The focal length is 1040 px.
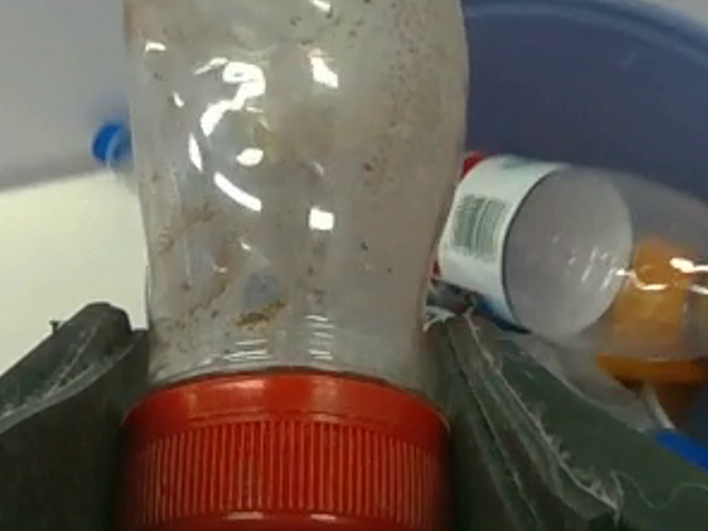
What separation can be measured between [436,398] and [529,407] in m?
0.026

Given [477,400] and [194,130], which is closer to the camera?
[477,400]

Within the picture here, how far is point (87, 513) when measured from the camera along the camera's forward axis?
0.355 ft

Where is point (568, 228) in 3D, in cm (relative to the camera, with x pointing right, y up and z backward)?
(7.4, 1.3, -36.5)

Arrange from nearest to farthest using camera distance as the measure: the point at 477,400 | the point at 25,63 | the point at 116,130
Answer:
the point at 477,400, the point at 25,63, the point at 116,130

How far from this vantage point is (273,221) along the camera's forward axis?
12.4cm

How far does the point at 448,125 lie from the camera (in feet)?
0.456

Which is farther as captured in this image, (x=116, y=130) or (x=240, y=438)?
(x=116, y=130)

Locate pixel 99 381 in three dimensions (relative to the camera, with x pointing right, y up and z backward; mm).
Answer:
(-28, -12, -112)

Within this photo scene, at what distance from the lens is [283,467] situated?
109 mm

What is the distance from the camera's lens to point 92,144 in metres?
0.736

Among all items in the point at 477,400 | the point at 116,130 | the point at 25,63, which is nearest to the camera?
the point at 477,400

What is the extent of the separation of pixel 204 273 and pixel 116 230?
0.619 meters

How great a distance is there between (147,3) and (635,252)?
250 mm

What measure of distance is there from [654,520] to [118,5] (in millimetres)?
608

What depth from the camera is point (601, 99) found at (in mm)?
437

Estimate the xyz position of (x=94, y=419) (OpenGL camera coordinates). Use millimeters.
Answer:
(-28, -16, -111)

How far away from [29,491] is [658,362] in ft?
1.035

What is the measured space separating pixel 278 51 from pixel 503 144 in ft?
1.126

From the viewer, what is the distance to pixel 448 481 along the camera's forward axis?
122mm

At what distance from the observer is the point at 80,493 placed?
10.5cm

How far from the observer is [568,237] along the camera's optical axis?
1.201 ft
